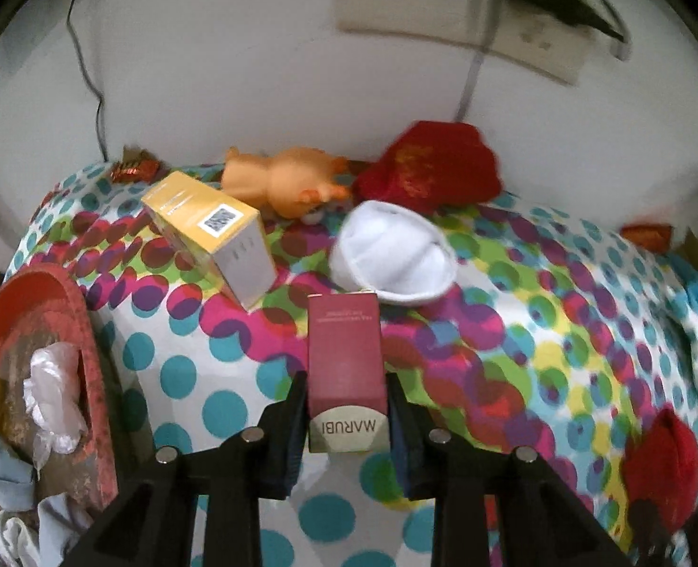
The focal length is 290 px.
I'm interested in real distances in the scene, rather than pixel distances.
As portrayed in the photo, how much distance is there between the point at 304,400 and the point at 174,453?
4.9 cm

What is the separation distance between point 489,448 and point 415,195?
0.138 m

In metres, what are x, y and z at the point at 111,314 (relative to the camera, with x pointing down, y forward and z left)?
(0.018, 0.145, 0.157)

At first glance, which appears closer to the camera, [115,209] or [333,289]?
[333,289]

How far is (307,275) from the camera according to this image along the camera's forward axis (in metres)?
0.164

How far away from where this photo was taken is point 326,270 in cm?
16.6

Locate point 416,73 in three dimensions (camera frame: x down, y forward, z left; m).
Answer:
(-0.143, 0.155, -0.046)

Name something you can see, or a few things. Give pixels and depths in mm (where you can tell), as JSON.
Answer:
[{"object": "red pouch", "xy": [431, 170], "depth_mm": 155}, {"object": "rolled white sock", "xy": [393, 255], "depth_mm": 125}, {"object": "red tray", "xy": [43, 335]}, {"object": "orange toy", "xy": [284, 184], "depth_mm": 157}, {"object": "dark red box", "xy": [346, 354], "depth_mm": 103}, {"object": "yellow box", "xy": [209, 231], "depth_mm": 116}]

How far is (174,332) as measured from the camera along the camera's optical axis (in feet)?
0.466

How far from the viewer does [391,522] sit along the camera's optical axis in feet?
0.304

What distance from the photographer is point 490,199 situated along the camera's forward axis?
7.39 inches

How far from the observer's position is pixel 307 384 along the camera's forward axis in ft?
0.329

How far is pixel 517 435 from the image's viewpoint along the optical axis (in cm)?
11.2

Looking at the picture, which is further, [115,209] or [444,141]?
[115,209]

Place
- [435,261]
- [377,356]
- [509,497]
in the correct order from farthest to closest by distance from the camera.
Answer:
[435,261], [377,356], [509,497]

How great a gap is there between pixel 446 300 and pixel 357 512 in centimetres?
11.8

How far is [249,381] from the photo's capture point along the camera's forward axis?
0.424 ft

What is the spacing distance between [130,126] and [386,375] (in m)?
0.324
